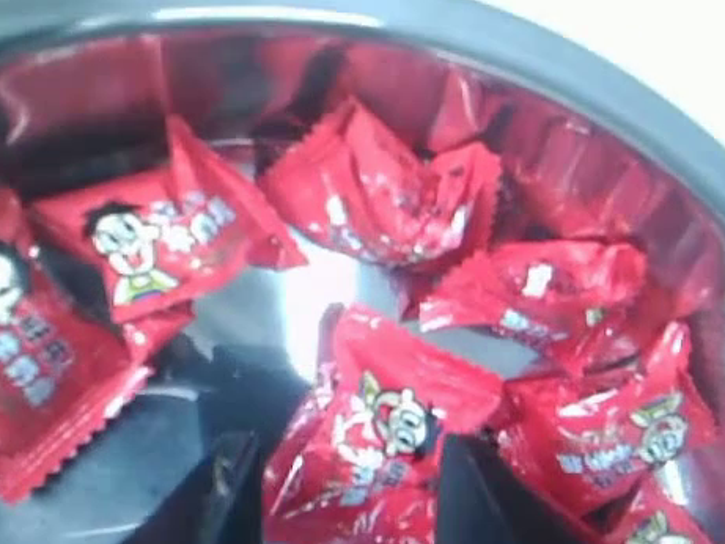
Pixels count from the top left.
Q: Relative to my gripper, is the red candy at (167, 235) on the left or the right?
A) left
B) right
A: A
